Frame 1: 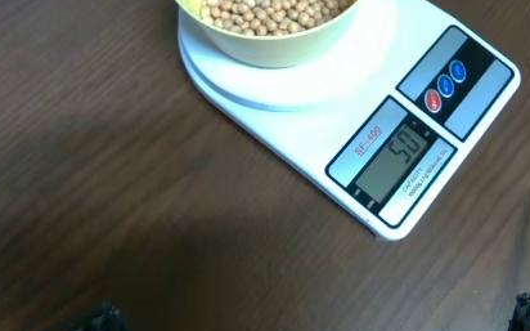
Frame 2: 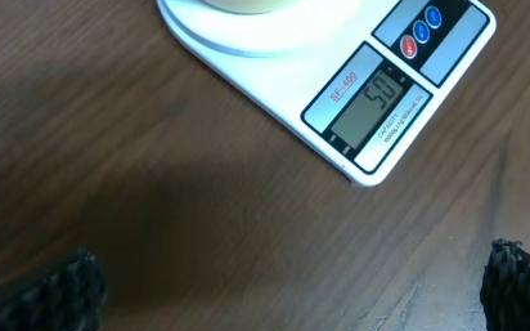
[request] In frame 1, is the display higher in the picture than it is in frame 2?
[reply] no
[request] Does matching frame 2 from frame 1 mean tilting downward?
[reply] yes
